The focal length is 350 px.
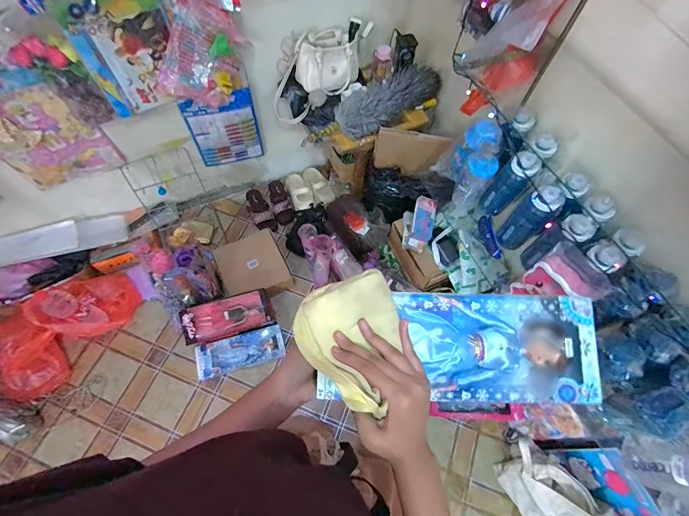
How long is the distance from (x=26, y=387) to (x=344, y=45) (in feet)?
5.354

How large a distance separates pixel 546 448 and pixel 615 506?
0.676ft

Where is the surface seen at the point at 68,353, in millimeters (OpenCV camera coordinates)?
(-1053, 364, 1324)

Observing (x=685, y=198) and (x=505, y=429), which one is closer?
(x=685, y=198)

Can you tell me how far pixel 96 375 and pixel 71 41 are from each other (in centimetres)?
114.9

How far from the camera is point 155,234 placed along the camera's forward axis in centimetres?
149.9

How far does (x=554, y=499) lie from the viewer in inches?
40.62

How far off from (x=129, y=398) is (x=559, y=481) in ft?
4.904

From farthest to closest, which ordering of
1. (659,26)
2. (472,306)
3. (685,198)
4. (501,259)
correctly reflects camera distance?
(501,259), (685,198), (659,26), (472,306)

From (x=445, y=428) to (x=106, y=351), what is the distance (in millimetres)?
1350

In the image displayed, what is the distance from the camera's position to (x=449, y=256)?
124.0 centimetres

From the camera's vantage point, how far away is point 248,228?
1.623 metres

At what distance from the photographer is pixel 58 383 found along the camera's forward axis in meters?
1.314

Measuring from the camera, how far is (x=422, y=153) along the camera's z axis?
3.848 feet

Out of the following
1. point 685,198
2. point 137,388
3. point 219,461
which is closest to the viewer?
point 219,461

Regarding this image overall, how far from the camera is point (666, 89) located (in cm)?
69.1

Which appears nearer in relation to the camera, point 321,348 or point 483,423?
point 321,348

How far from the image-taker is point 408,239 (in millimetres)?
1242

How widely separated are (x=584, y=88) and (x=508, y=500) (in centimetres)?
126.7

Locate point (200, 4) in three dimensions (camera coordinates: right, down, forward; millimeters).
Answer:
(-386, -681, 933)

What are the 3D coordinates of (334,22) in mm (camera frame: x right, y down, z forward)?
(-32, -801, 1179)

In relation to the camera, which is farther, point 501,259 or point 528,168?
point 501,259

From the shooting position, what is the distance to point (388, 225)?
131.6 centimetres
